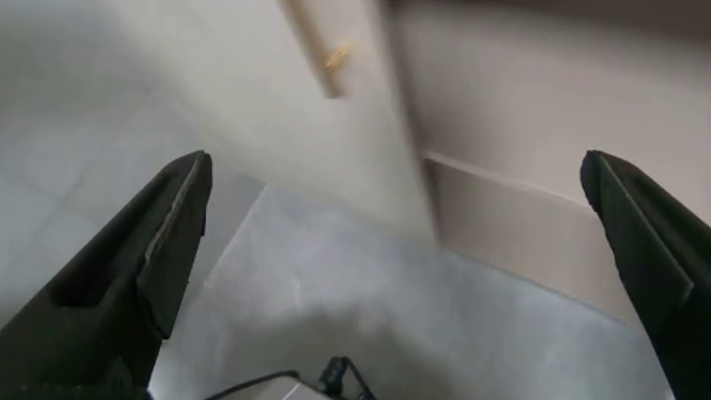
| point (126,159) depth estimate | 0.694 metres |
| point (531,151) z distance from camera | 0.515 metres |
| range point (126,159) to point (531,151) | 0.545 metres |
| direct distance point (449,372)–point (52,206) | 0.643 metres |
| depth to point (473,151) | 0.541 metres |
